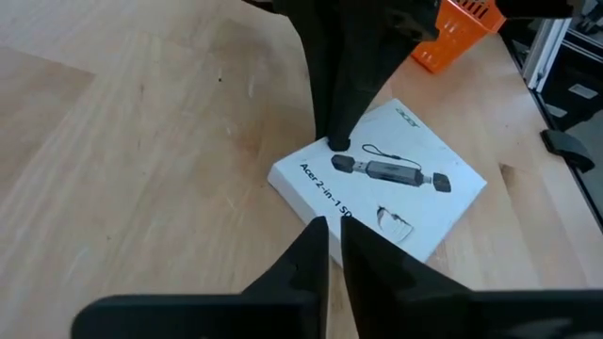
[INFO] closest between point (560, 161) and point (284, 194): point (284, 194)
[INFO] farther one between point (259, 146) and point (74, 234): point (259, 146)
[INFO] point (447, 109) vs point (50, 29) depth delta: 10 cm
[INFO] lens-to-point (199, 175) distance: 15 cm
